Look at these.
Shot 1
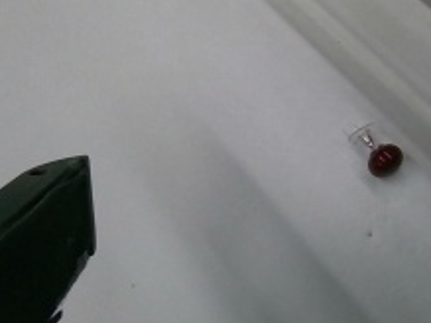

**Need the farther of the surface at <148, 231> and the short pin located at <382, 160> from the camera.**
The surface at <148, 231>.

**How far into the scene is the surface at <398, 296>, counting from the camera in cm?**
12.3 centimetres.

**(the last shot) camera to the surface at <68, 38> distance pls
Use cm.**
18.4 centimetres.

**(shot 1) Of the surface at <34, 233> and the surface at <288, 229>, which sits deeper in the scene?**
The surface at <288, 229>.

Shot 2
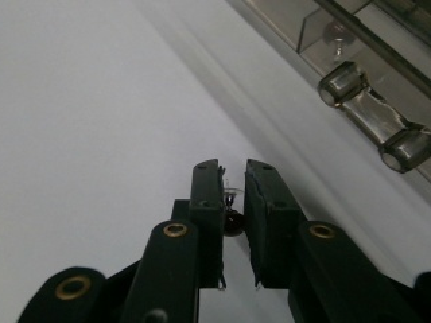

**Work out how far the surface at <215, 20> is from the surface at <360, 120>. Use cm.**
10.5 centimetres.

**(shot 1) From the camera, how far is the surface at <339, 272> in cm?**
13.0 centimetres.

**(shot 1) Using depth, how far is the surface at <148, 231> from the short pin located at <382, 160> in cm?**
8.1 centimetres.

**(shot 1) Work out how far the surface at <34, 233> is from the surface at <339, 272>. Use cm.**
9.1 centimetres.

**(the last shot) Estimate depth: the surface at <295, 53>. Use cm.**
14.7 centimetres.

